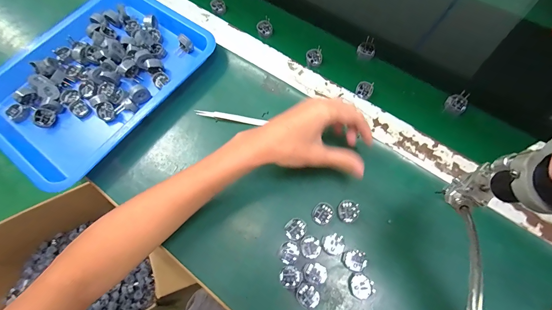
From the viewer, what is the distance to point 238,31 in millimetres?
497

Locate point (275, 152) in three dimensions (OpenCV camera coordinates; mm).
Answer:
(0, -3, 302)

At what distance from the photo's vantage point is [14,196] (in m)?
1.44

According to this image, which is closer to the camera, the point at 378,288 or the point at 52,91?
the point at 378,288

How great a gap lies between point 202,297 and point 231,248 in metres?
0.22

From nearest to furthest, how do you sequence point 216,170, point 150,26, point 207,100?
point 216,170, point 207,100, point 150,26

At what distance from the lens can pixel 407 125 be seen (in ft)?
1.32

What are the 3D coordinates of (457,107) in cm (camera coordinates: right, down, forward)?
(27.4, -7.1, 40.7)

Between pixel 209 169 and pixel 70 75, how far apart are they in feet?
1.13

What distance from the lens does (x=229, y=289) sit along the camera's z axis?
0.34 meters

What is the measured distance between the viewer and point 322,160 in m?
0.32

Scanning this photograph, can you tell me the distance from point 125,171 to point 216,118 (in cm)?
15.3

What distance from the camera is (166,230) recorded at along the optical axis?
31.6cm

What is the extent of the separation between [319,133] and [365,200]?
11.9 centimetres

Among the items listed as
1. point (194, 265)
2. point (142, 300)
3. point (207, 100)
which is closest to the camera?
point (194, 265)

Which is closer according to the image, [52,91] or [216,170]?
[216,170]

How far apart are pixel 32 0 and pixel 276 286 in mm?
741

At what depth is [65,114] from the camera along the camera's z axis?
1.477 feet

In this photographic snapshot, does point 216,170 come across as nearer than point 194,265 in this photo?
Yes

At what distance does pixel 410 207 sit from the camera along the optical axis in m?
0.35

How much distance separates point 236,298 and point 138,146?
266 mm

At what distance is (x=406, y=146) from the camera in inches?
15.21

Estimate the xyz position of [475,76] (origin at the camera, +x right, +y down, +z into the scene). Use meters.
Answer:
(0.535, -0.209, 0.724)
